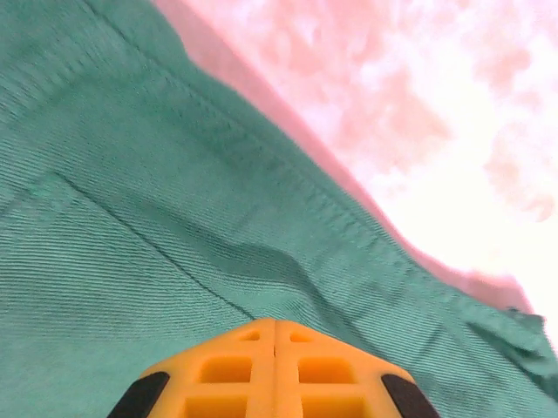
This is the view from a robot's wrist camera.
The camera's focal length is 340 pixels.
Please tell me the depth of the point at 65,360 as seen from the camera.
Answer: about 5.0 inches
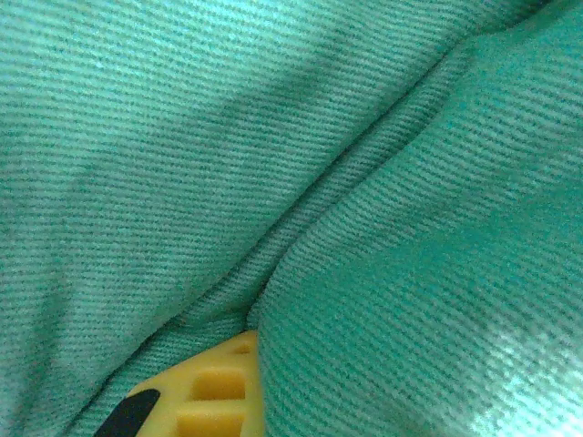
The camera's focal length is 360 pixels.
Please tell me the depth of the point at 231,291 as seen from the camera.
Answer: about 3.0 inches
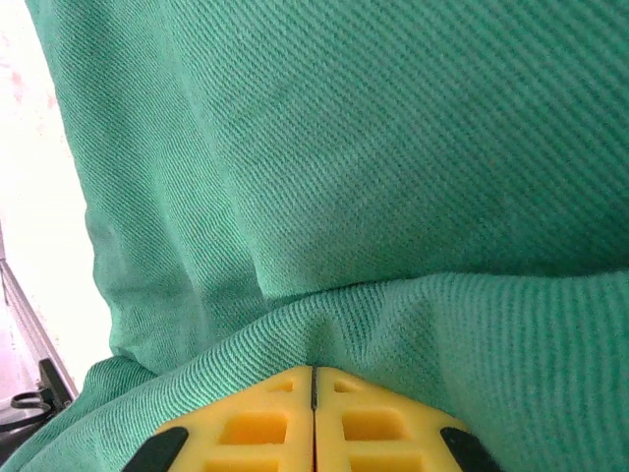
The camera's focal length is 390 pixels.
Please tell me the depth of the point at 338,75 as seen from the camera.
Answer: about 2.7 inches
